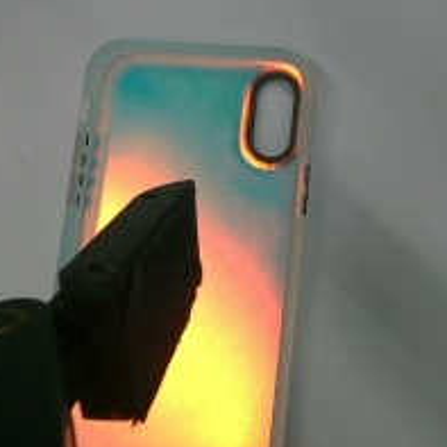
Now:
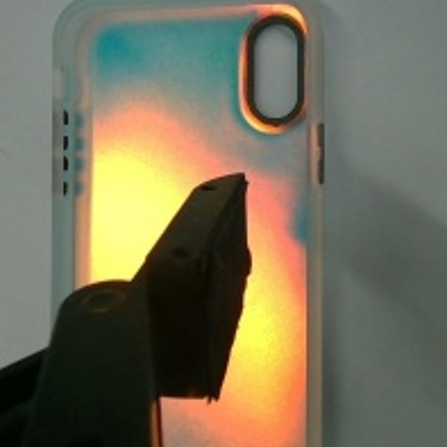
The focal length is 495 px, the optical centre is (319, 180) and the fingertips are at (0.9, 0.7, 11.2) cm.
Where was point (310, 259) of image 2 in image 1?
[288, 280]
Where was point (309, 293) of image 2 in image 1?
[284, 312]
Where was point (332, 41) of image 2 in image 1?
[324, 97]
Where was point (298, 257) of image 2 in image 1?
[277, 278]
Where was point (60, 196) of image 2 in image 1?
[72, 207]
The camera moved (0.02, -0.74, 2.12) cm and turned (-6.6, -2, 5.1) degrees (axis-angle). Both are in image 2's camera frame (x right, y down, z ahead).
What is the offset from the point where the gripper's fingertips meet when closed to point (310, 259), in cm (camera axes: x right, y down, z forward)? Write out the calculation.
Same point in image 1: (288, 280)
Lens distortion: small
Corrected for the turn = (288, 280) rotated by (6.6, 2, -5.1) degrees = (312, 223)
Shift in y = 223 - 259 = -36 px
Pixels from centre = 223 - 180 = 43 px
Depth = (focal length × move down - pixels from centre × move ahead) / shift = (495 × (-0.74) - 43 × 2.12) / (-36) = (-366.3 - 91.16) / (-36) = -457.46 / (-36) = 12.7 cm
Right of the camera = (x - centre x) × depth / focal length = (310 - 319) × 12.7 / 495 = -0.2 cm
Down from the camera = (y - centre y) × depth / focal length = (259 - 180) × 12.7 / 495 = 2.0 cm
From the fingertips = (right, down, depth) - fingertips = (-0.2, 2.0, 12.7) - (0.9, 0.7, 11.2) = (-1.1, 1.3, 1.5) cm
Would the fingertips close on that exact spot? maybe
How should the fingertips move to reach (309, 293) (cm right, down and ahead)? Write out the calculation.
Same point in image 1: (284, 312)
Lens distortion: small
Corrected for the turn = (284, 312) rotated by (6.6, 2, -5.1) degrees = (311, 254)
Shift in y = 254 - 293 = -39 px
Pixels from centre = 254 - 180 = 74 px
Depth = (focal length × move down - pixels from centre × move ahead) / shift = (495 × (-0.74) - 74 × 2.12) / (-39) = (-366.3 - 156.88) / (-39) = -523.18 / (-39) = 13.4 cm
Right of the camera = (x - centre x) × depth / focal length = (309 - 319) × 13.4 / 495 = -0.3 cm
Down from the camera = (y - centre y) × depth / focal length = (293 - 180) × 13.4 / 495 = 3.1 cm
From the fingertips = (right, down, depth) - fingertips = (-0.3, 3.1, 13.4) - (0.9, 0.7, 11.2) = (-1.2, 2.4, 2.2) cm
Would the fingertips close on that exact spot? no
